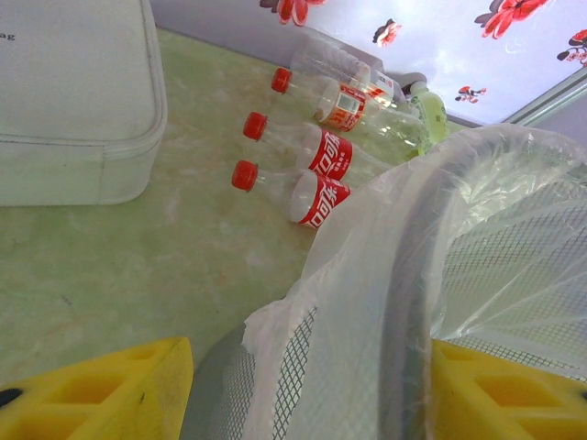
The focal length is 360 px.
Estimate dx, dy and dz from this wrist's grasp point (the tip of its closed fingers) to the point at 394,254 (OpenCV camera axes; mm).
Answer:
(27, -20, 3)

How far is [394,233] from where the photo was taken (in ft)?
0.338

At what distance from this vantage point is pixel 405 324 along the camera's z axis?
88 millimetres

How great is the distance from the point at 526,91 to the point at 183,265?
0.761 m

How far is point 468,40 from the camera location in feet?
1.930

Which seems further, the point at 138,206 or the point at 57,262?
the point at 138,206

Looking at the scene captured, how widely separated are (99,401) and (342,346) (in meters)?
0.058

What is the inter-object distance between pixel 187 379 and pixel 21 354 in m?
0.249

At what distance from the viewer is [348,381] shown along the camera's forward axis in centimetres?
9.2

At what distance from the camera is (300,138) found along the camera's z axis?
49.8 centimetres

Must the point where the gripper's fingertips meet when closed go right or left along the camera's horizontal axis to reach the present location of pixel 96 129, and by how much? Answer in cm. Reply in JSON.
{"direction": "left", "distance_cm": 14.7}

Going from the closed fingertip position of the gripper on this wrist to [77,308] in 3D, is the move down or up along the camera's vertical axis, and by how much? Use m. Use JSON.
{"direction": "down", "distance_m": 0.042}

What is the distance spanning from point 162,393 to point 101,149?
0.238 meters

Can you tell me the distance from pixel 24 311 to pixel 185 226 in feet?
0.484

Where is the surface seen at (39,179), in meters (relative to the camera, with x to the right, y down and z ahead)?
(-0.192, -0.031, 0.269)

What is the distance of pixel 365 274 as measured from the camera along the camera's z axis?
0.102 meters

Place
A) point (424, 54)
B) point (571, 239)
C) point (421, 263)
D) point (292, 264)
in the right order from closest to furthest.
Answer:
point (421, 263)
point (571, 239)
point (292, 264)
point (424, 54)

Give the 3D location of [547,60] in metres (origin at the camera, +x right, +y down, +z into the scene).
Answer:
(0.469, -0.294, 0.659)

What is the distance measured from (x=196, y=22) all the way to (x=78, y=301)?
0.386 meters

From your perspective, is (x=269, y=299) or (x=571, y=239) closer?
(x=571, y=239)

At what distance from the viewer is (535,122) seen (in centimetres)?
79.1

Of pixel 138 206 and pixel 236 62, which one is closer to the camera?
pixel 138 206

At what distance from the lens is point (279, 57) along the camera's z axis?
550 millimetres

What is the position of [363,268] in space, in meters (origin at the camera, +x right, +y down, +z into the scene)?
(0.020, 0.014, 0.104)

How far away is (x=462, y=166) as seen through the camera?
0.392 feet

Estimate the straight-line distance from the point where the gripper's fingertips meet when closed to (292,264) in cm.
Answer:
31.4

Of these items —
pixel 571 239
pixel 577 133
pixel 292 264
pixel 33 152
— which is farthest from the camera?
pixel 577 133
